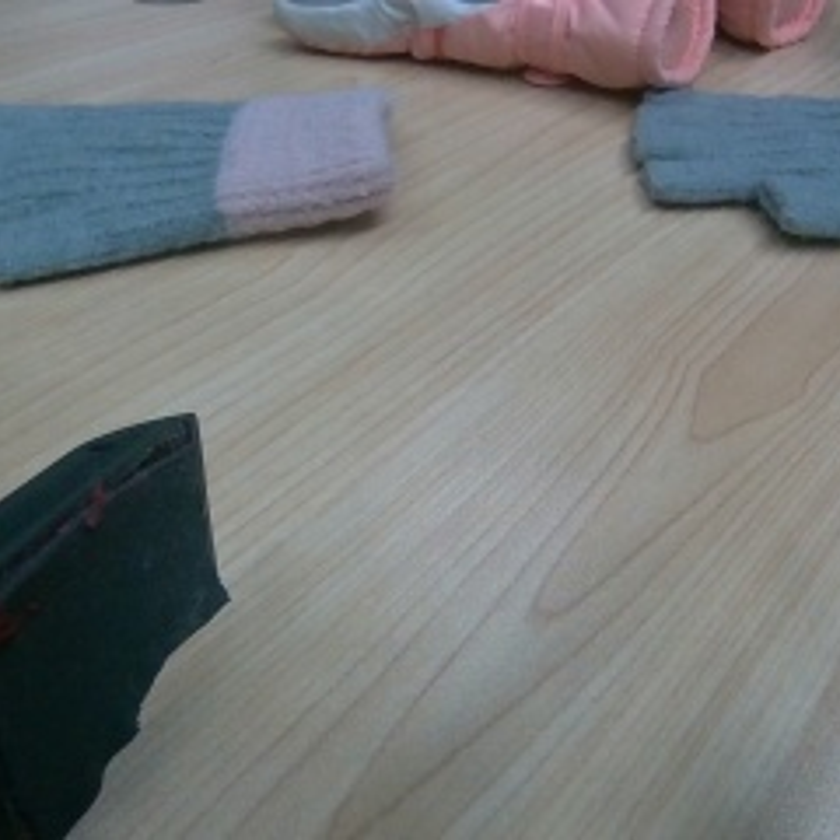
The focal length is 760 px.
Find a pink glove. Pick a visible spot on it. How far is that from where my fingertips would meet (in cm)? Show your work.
Where the fingertips would meet: pixel (575, 471), depth ≈ 11.4 cm
Pink glove: pixel (610, 43), depth ≈ 28.8 cm
Ahead = object depth - fingertip depth = 28.8 - 11.4 = 17.4 cm
Right of the fingertips ≈ 2.8 cm
Down from the fingertips ≈ -15.1 cm
Distance = √(ahead² + right² + down²) = √(17.4² + 2.8² + (-15.1)²) = 23.2 cm
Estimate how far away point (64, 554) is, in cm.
6.5
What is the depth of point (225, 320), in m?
0.202
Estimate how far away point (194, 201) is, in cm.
22.1
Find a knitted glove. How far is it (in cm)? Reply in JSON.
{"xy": [82, 183], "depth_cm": 23.2}
